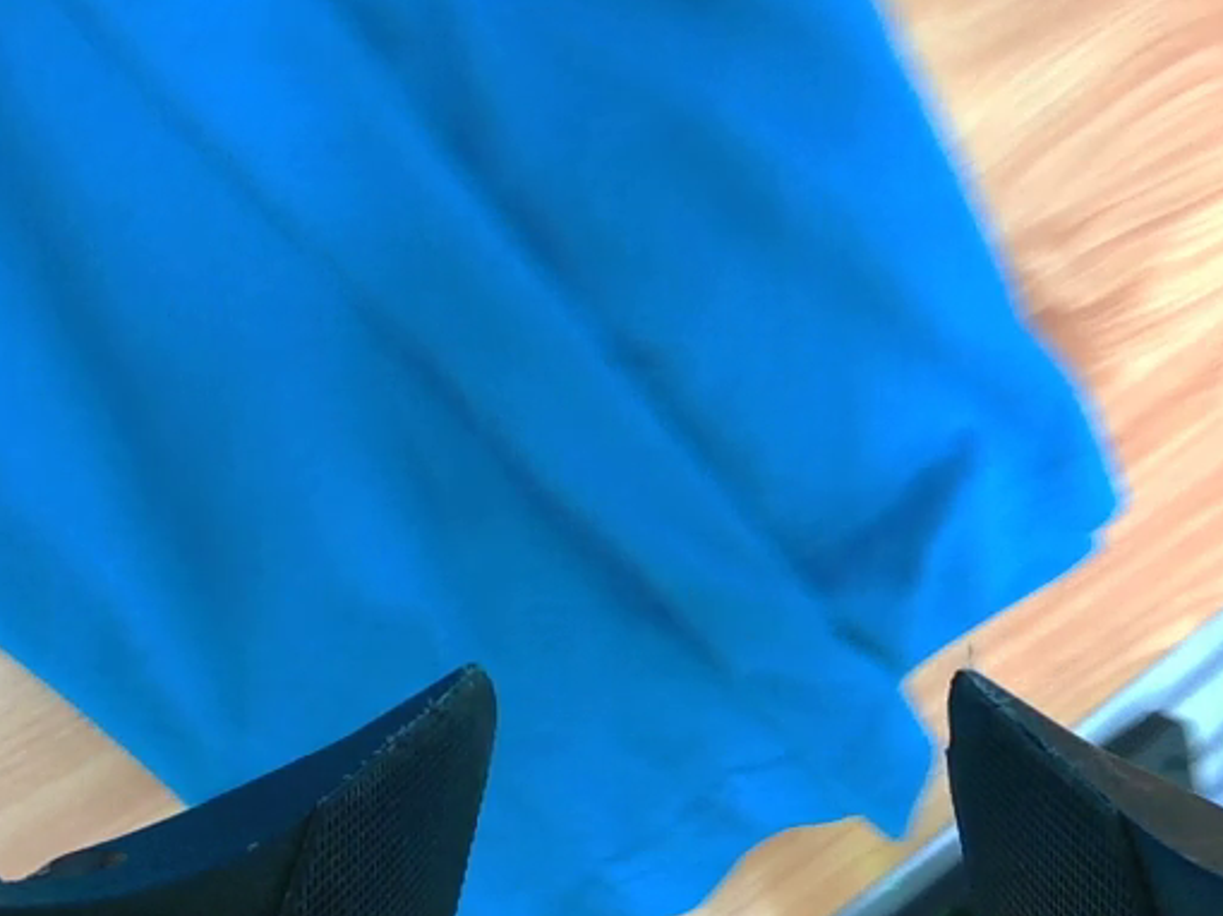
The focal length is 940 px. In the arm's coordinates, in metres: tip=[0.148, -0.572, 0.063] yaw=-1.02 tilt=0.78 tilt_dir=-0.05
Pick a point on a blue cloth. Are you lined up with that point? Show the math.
Blue cloth: at (559, 336)
Spot straight below the gripper: (621, 634)
Offset right in the picture ≈ -0.012 m
Offset up in the picture ≈ 0.055 m
Picture right, in the arm's axes = (cos(yaw), sin(yaw)) = (cos(-1.02), sin(-1.02)) = (0.523, -0.852)
Picture up, in the arm's axes = (-sin(yaw), cos(yaw)) = (0.852, 0.523)
Move = offset right × picture right + offset up × picture up = -0.012 × (0.523, -0.852) + 0.055 × (0.852, 0.523) = (0.041, 0.039) m
Target = tip + move = (0.148, -0.572) + (0.041, 0.039) = (0.189, -0.533) m
Length of the move = √(0.041² + 0.039²) = 0.057 m
Lined up (within 0.02 m)? 0.057 ≥ 0.02, so no
